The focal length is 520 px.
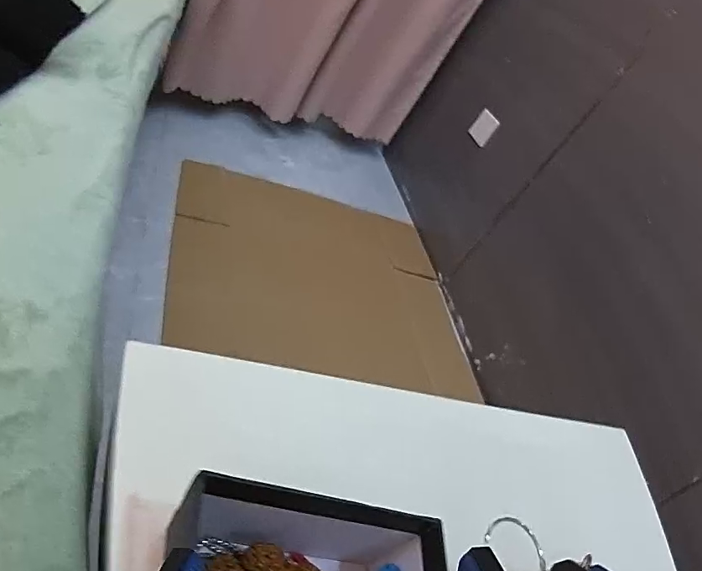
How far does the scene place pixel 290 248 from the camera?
1157 millimetres

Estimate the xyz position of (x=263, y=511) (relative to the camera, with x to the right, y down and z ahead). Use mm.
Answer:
(-32, 82, 174)

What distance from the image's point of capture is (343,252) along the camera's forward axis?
1.24 metres

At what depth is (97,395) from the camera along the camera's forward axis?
0.25m

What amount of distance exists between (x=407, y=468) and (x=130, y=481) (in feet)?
0.51

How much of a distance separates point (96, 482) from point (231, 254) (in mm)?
858

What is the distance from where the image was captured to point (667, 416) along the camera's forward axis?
70.1 cm

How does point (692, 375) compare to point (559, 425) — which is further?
point (692, 375)

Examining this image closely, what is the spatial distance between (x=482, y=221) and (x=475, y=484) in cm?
101.8

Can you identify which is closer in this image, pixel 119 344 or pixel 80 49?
pixel 80 49

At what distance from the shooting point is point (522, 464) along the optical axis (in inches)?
13.10

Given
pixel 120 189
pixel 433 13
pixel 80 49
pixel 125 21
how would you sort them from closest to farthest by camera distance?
pixel 120 189 < pixel 80 49 < pixel 125 21 < pixel 433 13

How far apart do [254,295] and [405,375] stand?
13.33 inches

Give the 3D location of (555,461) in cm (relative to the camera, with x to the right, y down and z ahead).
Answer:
(15.7, 12.5, 35.2)

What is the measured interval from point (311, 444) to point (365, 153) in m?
1.55

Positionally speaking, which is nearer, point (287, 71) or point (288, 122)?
point (287, 71)

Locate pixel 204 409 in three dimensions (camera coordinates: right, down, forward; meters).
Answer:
(-0.073, 0.060, 0.245)

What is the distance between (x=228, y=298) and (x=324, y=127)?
3.131ft

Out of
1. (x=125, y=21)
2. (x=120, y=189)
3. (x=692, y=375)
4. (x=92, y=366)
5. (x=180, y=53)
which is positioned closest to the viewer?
(x=92, y=366)

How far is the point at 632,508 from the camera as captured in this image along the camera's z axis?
36.1cm

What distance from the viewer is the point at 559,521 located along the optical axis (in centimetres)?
31.1

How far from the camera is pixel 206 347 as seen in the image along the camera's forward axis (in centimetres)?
84.2

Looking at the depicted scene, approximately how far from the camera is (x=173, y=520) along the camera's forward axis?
17.8 centimetres
